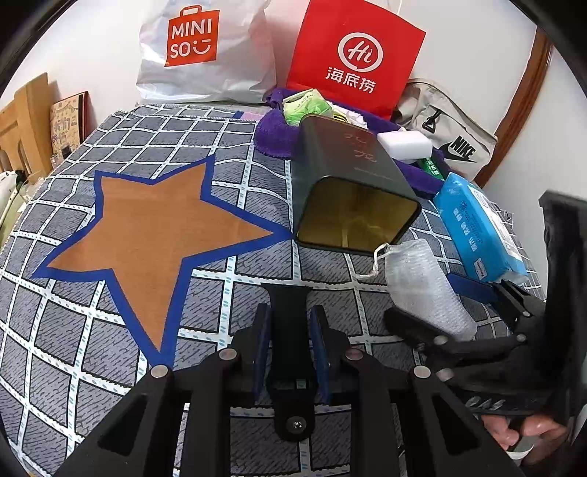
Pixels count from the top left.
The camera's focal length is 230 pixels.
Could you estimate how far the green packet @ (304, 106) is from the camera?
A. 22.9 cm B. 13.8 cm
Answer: A. 22.9 cm
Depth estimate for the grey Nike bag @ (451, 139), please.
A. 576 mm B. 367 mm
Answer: B. 367 mm
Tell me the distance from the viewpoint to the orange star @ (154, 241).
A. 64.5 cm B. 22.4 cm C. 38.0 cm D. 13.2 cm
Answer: D. 13.2 cm
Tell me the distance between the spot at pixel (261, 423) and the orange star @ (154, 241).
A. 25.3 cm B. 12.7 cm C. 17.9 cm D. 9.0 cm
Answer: B. 12.7 cm
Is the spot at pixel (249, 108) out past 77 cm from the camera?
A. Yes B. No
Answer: B. No
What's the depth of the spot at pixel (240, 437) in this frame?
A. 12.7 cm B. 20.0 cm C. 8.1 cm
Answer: C. 8.1 cm
